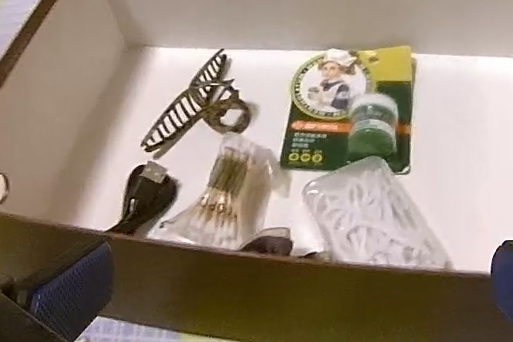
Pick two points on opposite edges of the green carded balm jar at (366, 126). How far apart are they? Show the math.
Physical size ≈ 3.1 cm
Opposite edges: (350, 126), (397, 127)
Size in the image = √((397 - 350)² + (127 - 126)²) = 47 px
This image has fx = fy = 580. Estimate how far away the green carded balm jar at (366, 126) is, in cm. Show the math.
Distance = focal length · physical size / size in the image = 580 · 3.1 / 47 = 38.3 cm
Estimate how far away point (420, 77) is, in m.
0.44
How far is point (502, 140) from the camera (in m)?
0.39
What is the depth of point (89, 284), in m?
0.11
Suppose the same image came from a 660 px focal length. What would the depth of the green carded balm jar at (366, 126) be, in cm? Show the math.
Distance = focal length · physical size / size in the image = 660 · 3.1 / 47 = 43.5 cm
